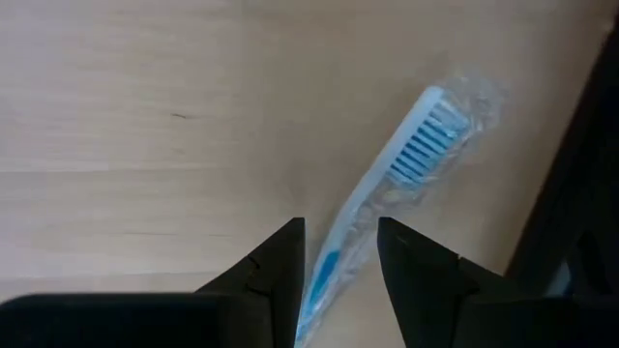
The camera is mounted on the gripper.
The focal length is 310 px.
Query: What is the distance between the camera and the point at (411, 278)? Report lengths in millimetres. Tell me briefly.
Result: About 78 millimetres.
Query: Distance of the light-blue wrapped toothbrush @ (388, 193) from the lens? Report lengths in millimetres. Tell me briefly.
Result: About 115 millimetres.
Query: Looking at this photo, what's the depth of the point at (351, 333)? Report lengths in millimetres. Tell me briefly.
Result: About 158 millimetres.
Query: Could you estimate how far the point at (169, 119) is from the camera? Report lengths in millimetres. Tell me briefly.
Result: Somewhere near 99 millimetres.
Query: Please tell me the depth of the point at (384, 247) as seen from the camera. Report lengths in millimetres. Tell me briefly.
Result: Maybe 98 millimetres.
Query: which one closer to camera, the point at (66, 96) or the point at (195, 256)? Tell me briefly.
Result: It looks like the point at (66, 96) is nearer.
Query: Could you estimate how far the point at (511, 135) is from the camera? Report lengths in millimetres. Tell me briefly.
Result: Close to 108 millimetres.
